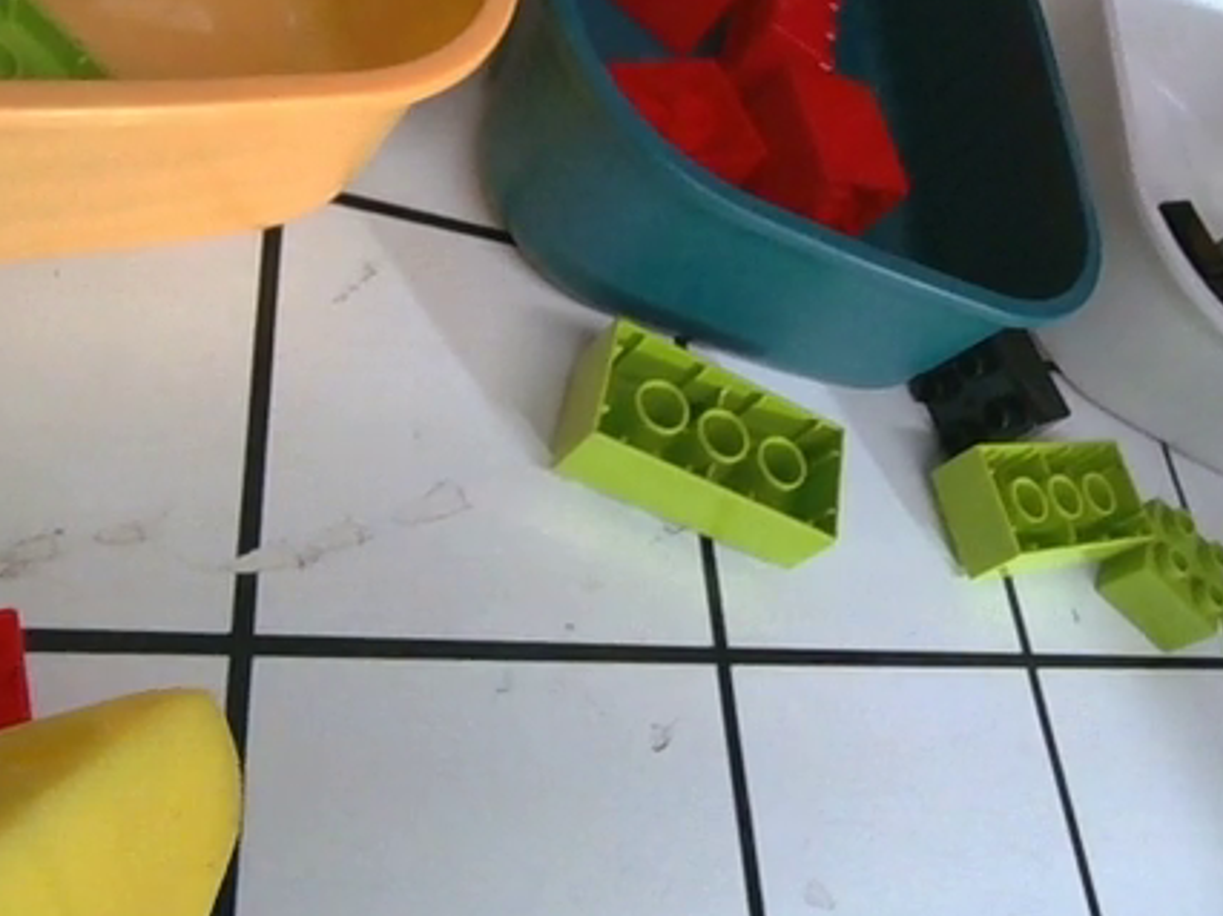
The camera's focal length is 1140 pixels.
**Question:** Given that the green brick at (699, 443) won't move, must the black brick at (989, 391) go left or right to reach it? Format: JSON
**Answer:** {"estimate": "left"}

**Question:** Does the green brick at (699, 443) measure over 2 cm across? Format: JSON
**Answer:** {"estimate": true}

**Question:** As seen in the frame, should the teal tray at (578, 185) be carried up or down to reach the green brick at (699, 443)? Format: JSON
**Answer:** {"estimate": "down"}

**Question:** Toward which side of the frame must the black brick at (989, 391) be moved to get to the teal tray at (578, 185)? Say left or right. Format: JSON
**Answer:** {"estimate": "left"}

